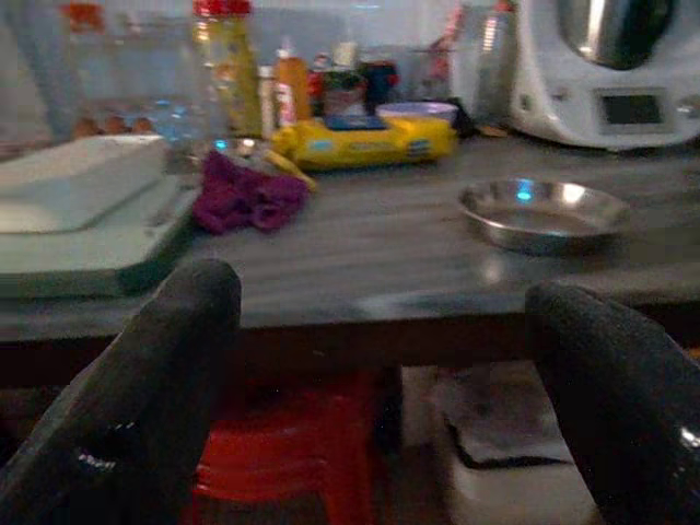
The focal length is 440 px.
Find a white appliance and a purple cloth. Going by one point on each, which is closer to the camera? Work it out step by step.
White appliance: pixel (574, 101), depth ≈ 68.4 cm
Purple cloth: pixel (238, 197), depth ≈ 45.8 cm
Depths: 45.8 < 68.4
Answer: purple cloth
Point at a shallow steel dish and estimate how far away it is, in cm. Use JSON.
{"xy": [538, 218], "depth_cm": 43.5}
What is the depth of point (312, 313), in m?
0.32
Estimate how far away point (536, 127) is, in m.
0.74
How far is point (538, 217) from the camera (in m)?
0.44
